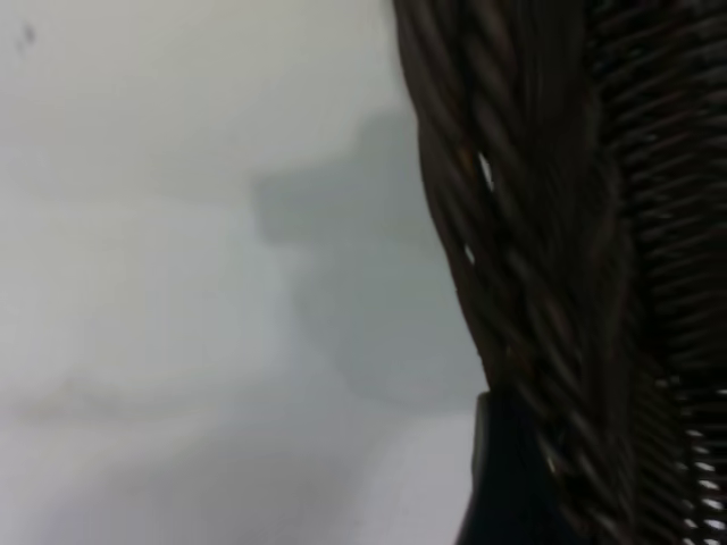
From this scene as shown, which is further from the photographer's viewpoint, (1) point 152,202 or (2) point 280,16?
(1) point 152,202

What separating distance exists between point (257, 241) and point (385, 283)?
42mm

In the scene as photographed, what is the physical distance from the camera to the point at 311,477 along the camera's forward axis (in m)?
0.247

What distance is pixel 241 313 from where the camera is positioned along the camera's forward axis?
0.224 meters

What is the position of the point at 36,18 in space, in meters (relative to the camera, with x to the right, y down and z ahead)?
(-0.093, -0.073, 0.195)

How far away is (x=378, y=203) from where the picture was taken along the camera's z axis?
0.208 metres

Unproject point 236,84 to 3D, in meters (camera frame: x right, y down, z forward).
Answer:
(-0.038, -0.056, 0.198)

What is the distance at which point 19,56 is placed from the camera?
0.654ft

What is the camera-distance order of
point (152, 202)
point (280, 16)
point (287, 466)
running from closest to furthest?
point (280, 16), point (152, 202), point (287, 466)

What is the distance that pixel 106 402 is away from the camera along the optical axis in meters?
0.241

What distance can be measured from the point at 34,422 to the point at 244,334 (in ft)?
0.280

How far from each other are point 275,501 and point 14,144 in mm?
146

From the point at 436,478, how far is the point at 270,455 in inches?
2.30

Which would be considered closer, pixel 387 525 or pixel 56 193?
pixel 56 193

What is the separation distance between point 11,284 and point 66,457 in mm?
67

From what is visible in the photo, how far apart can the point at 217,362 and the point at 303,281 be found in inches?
1.67

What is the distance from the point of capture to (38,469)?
0.254 m

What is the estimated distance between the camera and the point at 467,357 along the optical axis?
8.83 inches

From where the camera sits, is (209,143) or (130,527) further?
(130,527)

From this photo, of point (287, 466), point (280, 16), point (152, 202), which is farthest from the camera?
point (287, 466)

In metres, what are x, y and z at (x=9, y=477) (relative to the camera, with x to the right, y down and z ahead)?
(-0.132, 0.072, 0.257)

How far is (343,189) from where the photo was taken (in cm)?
20.7

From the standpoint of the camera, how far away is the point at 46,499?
25.9 centimetres
